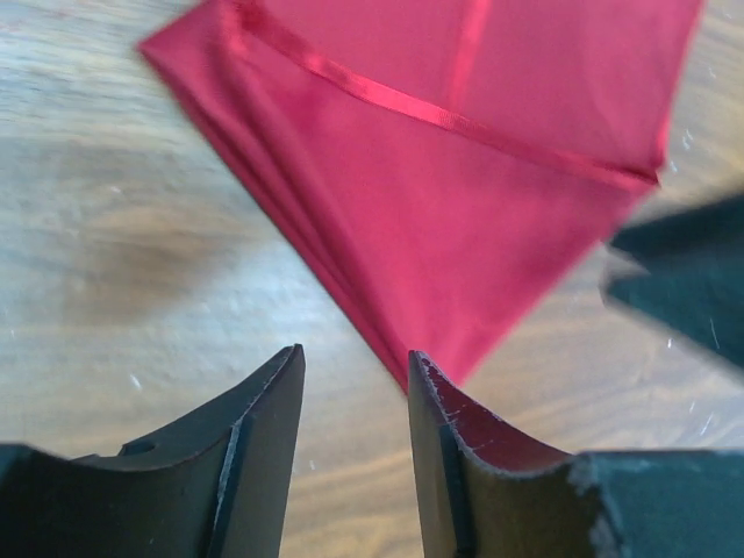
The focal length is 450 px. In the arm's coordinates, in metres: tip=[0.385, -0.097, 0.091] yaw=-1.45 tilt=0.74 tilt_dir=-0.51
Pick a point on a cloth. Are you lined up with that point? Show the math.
Cloth: pixel (443, 150)
Spot straight below the gripper: (284, 297)
Error right in the image ≈ 0.085 m
Error up in the image ≈ 0.067 m
Image right, in the arm's axes = (cos(yaw), sin(yaw)) = (cos(-1.45), sin(-1.45)) = (0.121, -0.993)
Image up, in the arm's axes = (-sin(yaw), cos(yaw)) = (0.993, 0.121)
Move = error right × image right + error up × image up = 0.085 × (0.121, -0.993) + 0.067 × (0.993, 0.121) = (0.077, -0.076) m
Goal = tip + move = (0.385, -0.097) + (0.077, -0.076) = (0.462, -0.173) m
Length of the move = √(0.077² + (-0.076)²) = 0.108 m
Lined up (within 0.02 m)? 0.108 ≥ 0.02, so no
